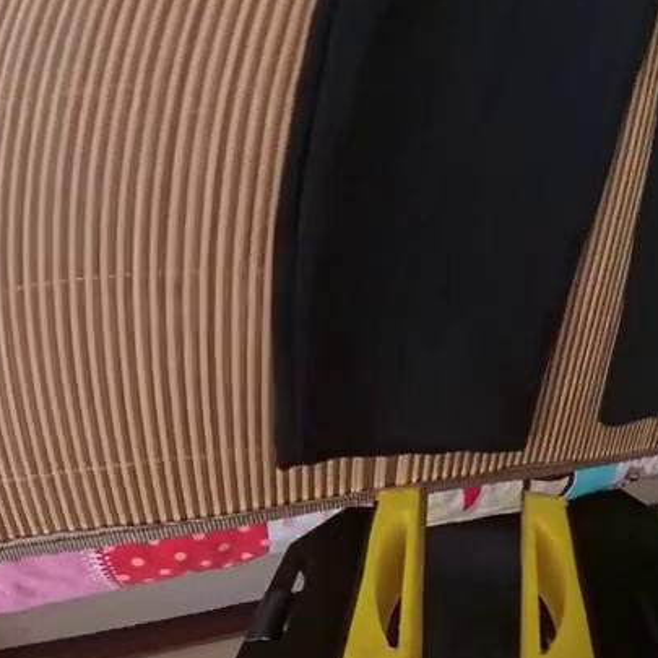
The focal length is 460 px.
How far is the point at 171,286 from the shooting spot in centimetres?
21.7

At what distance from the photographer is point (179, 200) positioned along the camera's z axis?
8.23 inches

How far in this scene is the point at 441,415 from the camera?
261 millimetres

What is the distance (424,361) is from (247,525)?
140 millimetres

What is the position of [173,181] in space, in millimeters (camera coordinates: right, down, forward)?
(-70, -68, 207)

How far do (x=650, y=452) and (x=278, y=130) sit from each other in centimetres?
40.8

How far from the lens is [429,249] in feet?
0.766

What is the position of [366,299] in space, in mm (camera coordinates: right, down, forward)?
(18, -14, 232)

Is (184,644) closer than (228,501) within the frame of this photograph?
No

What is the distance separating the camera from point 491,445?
0.912 feet

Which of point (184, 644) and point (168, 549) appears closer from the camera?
point (168, 549)

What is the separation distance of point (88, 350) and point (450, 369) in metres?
0.187

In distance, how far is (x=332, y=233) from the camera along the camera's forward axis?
0.721ft

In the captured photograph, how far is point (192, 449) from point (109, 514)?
5.9 centimetres

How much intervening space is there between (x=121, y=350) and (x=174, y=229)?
58 mm

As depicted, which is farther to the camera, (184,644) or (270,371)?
(184,644)

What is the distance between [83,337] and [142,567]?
137 millimetres

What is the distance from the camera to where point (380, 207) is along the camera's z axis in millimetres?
223

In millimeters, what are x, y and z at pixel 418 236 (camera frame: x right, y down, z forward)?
(42, -47, 231)

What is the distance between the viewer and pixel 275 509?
257 millimetres

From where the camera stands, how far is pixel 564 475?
321mm
